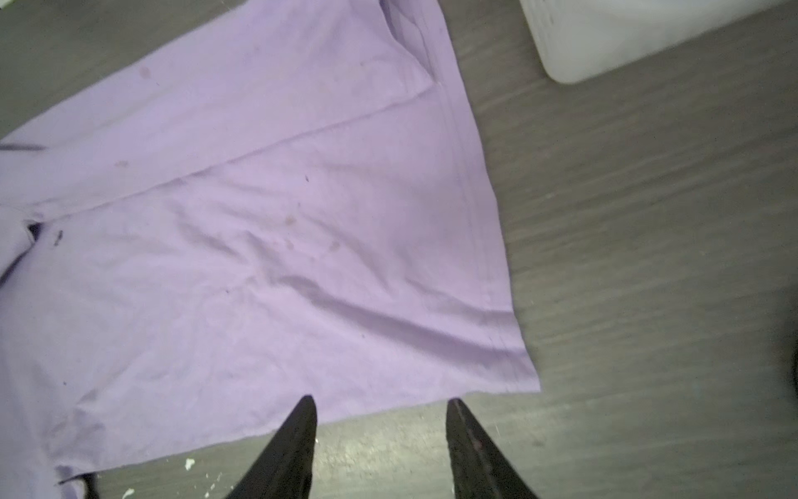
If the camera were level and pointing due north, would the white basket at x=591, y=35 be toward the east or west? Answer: east
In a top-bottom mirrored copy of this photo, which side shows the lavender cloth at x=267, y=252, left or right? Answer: left
